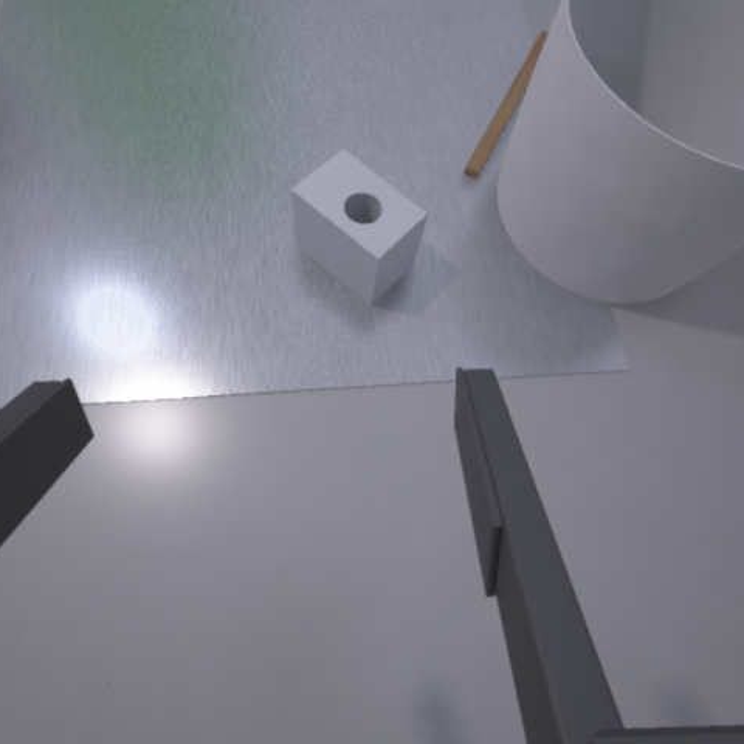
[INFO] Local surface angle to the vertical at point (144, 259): 90 degrees
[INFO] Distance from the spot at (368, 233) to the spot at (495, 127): 17.2 centimetres
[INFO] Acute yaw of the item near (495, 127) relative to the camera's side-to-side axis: 64 degrees
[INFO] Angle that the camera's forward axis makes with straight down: 22 degrees
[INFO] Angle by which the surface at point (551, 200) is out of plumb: 3 degrees
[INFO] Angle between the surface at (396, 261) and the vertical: 0 degrees
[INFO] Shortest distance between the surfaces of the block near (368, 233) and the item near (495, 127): 8.5 centimetres
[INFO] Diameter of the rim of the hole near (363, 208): 2.1 centimetres
